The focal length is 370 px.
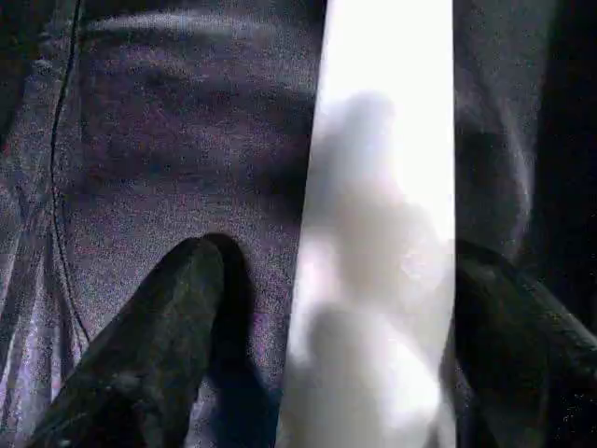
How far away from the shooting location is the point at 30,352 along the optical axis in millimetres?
105

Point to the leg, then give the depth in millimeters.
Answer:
(382, 233), 79 millimeters

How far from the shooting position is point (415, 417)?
7.2 centimetres

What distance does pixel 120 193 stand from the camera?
4.43 inches

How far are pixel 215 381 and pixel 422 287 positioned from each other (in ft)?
0.21

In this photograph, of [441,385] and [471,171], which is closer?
[441,385]

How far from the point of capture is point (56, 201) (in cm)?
11.1

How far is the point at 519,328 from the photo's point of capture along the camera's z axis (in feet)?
0.22

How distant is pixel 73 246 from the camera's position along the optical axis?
110 millimetres

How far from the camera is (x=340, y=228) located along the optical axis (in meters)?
0.08

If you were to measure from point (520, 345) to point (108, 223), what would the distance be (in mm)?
108

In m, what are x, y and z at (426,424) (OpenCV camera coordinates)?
(0.026, 0.040, 0.072)

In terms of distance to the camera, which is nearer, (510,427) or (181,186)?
(510,427)

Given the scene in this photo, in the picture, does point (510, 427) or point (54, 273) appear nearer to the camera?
point (510, 427)

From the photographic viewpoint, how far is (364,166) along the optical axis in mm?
83

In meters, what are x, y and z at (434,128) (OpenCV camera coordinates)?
(0.032, -0.022, 0.086)

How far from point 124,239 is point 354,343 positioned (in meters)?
0.07

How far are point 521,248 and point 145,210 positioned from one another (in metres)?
0.12
